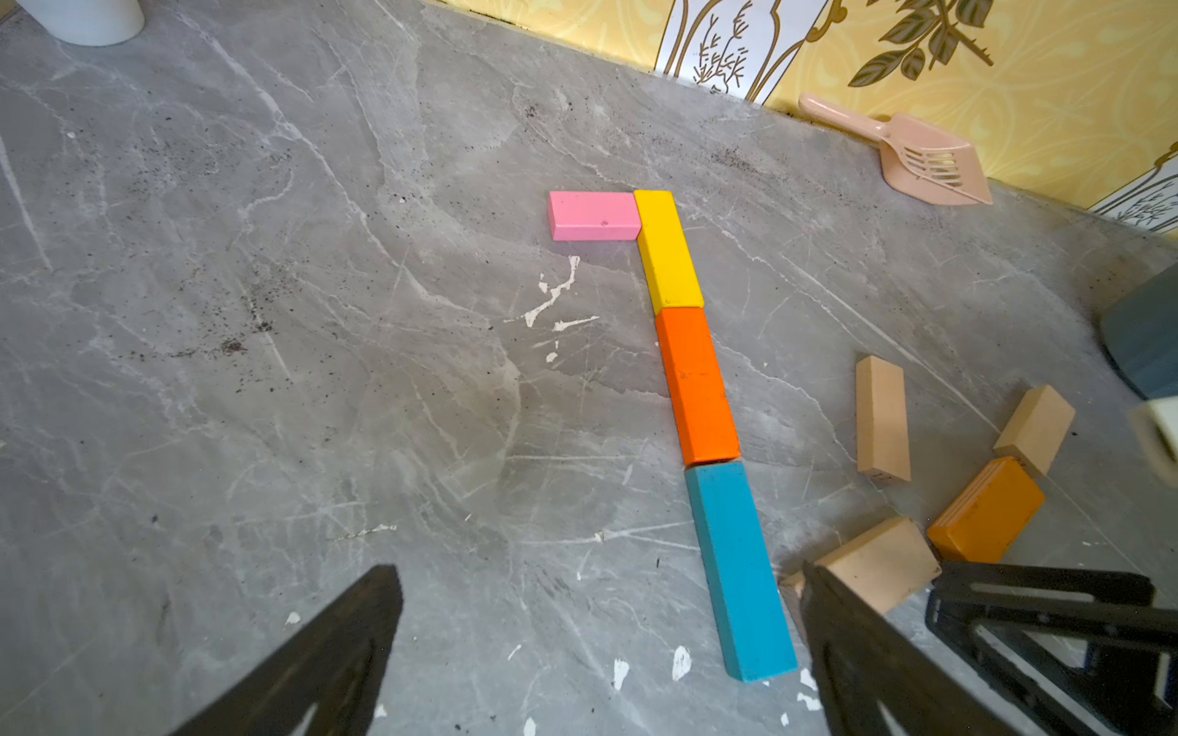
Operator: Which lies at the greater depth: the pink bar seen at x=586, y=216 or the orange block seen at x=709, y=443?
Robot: The pink bar is farther.
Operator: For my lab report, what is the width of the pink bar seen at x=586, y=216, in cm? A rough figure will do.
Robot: 3 cm
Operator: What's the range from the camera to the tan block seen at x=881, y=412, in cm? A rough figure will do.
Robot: The depth is 26 cm.
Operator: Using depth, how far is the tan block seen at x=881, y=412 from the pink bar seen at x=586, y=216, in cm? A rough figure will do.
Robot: Looks like 22 cm.
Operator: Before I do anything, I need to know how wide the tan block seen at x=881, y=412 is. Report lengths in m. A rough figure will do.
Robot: roughly 0.03 m
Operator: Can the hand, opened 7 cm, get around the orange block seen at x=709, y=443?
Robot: Yes.
